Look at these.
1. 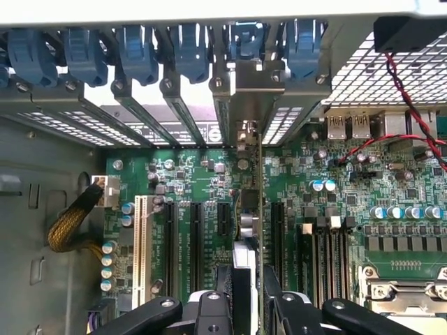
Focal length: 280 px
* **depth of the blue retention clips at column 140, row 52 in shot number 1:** 9.8cm
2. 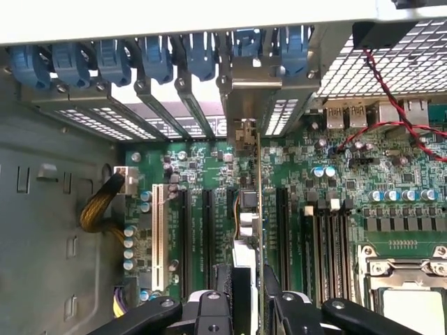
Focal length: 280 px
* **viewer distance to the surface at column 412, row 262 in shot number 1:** 20.3cm
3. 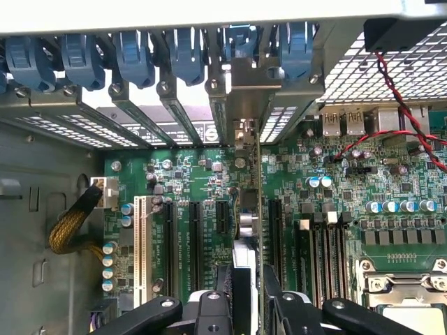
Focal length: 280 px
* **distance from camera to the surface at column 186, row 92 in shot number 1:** 11.8cm
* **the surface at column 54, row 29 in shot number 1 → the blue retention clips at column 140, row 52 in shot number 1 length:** 3.3cm
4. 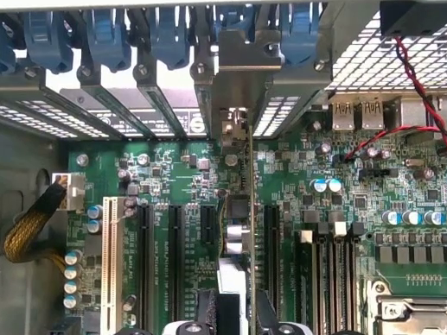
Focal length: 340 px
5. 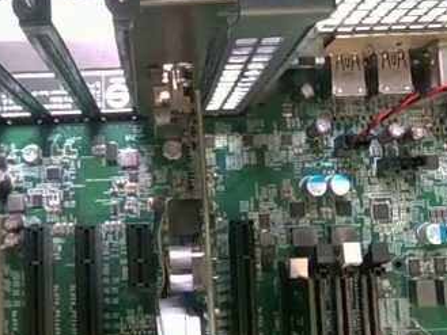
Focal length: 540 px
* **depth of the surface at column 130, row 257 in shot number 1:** 21.2cm
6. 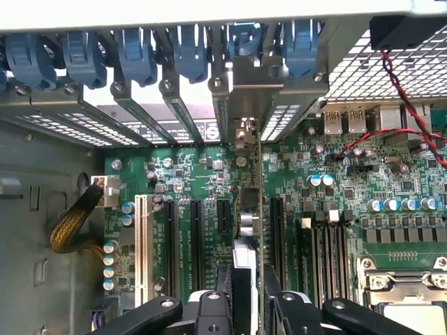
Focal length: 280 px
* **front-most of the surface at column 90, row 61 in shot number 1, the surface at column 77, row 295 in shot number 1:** the surface at column 90, row 61 in shot number 1
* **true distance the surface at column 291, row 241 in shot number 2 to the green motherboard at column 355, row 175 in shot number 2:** 7.7cm
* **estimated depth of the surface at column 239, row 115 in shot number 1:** 13.7cm
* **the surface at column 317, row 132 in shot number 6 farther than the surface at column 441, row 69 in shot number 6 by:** 7.4cm
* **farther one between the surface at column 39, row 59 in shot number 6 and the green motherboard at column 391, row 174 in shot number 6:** the green motherboard at column 391, row 174 in shot number 6
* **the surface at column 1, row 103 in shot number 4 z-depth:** 13.3cm
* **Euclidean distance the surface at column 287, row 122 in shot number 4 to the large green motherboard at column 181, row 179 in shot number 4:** 8.2cm
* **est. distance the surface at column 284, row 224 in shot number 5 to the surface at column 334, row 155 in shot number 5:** 3.5cm
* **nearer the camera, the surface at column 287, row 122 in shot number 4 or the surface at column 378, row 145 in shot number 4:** the surface at column 287, row 122 in shot number 4
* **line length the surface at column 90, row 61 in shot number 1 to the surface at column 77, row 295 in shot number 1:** 16.6cm
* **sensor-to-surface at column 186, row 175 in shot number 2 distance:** 23.8cm
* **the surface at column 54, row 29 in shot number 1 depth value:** 9.8cm
